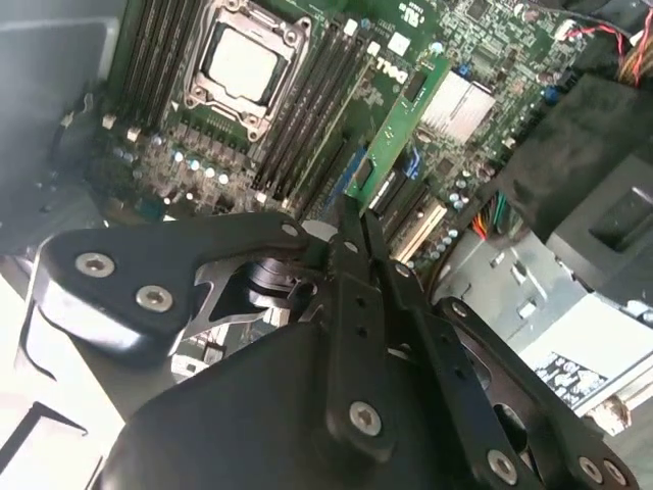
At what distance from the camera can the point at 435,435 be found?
0.249 ft

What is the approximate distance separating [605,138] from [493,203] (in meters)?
0.102

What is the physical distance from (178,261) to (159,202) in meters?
0.313

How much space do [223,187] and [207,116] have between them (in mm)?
62

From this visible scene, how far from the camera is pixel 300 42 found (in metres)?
0.297

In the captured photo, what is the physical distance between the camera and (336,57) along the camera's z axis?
0.990 ft

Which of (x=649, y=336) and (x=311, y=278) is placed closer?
(x=311, y=278)

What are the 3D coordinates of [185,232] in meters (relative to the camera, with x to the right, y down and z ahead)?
(-0.033, -0.002, 0.094)

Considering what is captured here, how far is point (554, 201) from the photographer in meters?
0.252

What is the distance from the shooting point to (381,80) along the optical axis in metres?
0.311

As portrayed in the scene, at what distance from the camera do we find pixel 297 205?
36.6cm

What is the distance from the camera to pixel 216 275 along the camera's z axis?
9.7 centimetres

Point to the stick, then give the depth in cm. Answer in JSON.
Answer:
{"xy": [401, 129], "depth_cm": 16.4}

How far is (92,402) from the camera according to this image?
70 millimetres

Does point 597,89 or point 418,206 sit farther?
point 418,206

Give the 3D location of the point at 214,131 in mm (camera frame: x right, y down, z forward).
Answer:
(-92, -92, 336)

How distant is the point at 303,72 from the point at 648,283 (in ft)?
0.861
